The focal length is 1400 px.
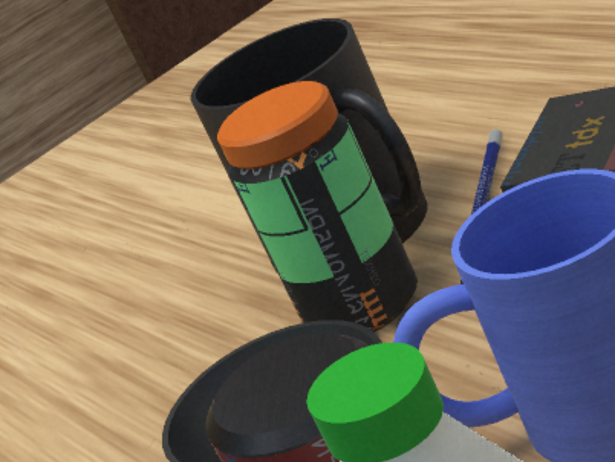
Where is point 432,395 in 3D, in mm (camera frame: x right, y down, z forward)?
(29, 39, 329)

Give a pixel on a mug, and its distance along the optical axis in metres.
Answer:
(572,322), 0.488 metres

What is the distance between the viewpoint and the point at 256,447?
0.378m

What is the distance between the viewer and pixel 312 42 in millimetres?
756

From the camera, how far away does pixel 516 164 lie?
2.280 feet

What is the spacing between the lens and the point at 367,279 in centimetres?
65.0

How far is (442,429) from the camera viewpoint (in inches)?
13.21

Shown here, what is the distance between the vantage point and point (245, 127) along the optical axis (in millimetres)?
634

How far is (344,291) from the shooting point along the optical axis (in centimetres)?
64.9

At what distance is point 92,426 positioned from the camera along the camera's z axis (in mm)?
699

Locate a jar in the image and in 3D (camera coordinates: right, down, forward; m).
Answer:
(317, 207), at (0.004, -0.011, 0.630)
